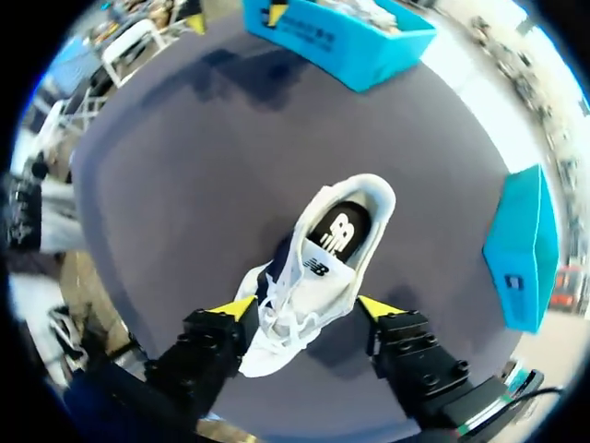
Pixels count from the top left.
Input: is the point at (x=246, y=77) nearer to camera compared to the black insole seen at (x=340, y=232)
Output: No
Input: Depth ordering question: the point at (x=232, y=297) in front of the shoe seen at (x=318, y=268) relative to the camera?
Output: No
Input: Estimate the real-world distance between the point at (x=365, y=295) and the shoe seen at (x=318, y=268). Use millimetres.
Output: Best guess: 143 mm.
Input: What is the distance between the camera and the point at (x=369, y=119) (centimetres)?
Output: It's about 28.6 cm away.
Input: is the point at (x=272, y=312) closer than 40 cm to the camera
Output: Yes
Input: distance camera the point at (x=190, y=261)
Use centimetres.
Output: Roughly 24.6 cm.
